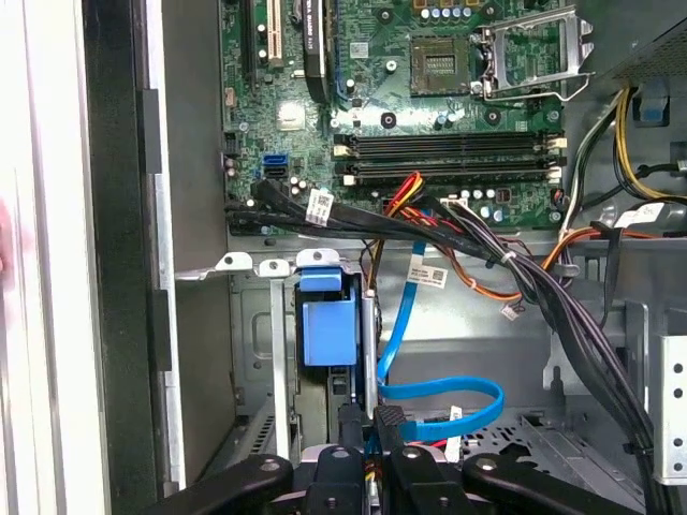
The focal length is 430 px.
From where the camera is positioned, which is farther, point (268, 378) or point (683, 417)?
point (268, 378)

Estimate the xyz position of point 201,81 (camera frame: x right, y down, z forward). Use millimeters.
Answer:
(-85, -111, 259)

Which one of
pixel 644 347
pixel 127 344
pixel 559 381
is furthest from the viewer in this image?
pixel 559 381

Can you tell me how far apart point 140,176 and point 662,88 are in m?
0.34

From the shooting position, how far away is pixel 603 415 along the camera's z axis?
271mm

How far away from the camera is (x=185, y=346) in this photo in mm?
222

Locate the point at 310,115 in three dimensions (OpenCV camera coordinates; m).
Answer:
(-0.022, -0.106, 0.307)

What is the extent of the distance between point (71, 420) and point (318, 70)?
13.00 inches

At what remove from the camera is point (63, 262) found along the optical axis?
33.7 centimetres

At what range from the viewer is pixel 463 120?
306 millimetres

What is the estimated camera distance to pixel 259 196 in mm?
267

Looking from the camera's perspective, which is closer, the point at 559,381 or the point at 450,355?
the point at 559,381

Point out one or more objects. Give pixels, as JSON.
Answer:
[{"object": "blue wire", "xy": [446, 392]}]

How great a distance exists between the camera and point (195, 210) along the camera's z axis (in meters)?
0.24

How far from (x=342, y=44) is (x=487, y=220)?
0.539 feet

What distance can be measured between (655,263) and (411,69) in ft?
0.65

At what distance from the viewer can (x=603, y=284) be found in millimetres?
247

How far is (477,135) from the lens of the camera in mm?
298
